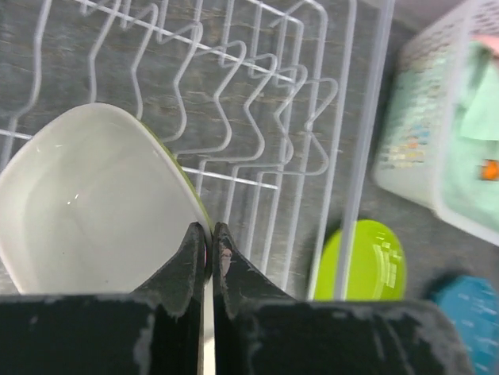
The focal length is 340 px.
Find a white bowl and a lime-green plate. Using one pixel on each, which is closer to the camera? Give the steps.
White bowl: at (95, 204), depth ≈ 18.4 cm
Lime-green plate: at (378, 269), depth ≈ 43.2 cm
Depths: 18.4 < 43.2
Answer: white bowl
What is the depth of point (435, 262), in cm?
49.3
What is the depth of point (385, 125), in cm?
42.4
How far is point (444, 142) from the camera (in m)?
0.325
